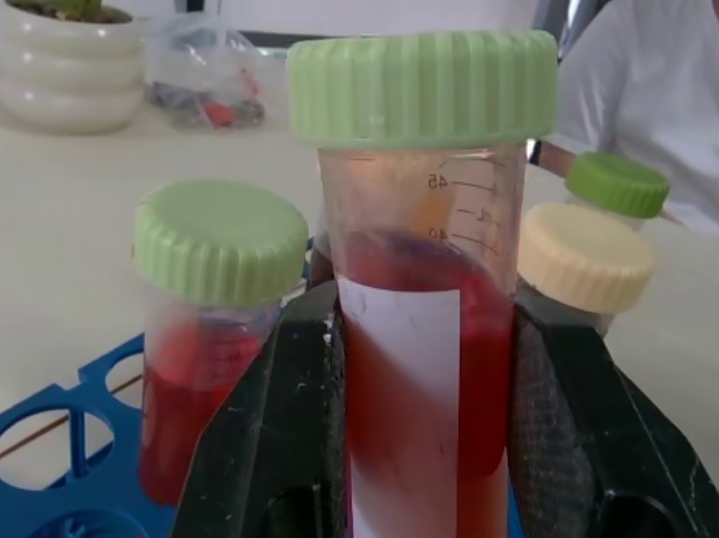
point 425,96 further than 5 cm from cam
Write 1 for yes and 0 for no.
1
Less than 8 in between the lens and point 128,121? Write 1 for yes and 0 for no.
0
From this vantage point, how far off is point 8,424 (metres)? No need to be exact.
That's 0.15 m.
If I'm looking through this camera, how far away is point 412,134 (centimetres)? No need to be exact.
Close to 7 cm.
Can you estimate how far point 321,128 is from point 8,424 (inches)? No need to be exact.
5 in or so.
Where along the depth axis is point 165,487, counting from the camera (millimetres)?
139 mm from the camera.
